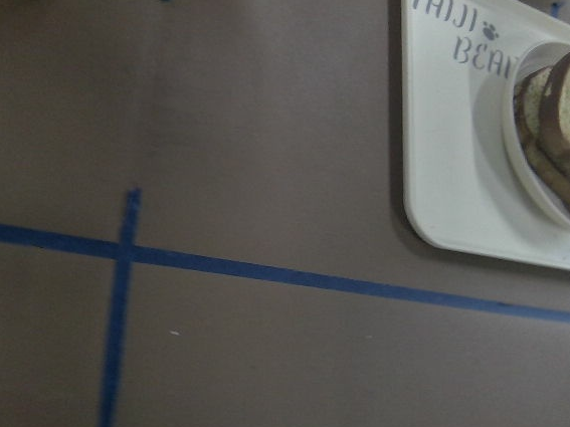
**Question:** In the actual world, the spot at pixel (207, 378) is how far from the spot at pixel (180, 196) in millimetres? Format: JSON
**Answer:** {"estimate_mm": 112}

**Question:** Not the pixel distance, the real one: how far is the spot at pixel (413, 414) from the spot at pixel (140, 201) in millimetres? Format: JSON
**Answer:** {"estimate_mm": 235}

**Question:** Compare the depth of the spot at pixel (413, 414) and the spot at pixel (39, 309). Which is farther? Format: JSON
**Answer:** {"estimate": "spot at pixel (413, 414)"}

**Question:** Can you measure the spot at pixel (39, 309) to the spot at pixel (79, 189) in millimetres? Format: JSON
**Answer:** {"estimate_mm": 71}

**Question:** From the camera, how far is the spot at pixel (207, 378) in millimetres? Format: JSON
**Answer:** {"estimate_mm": 274}

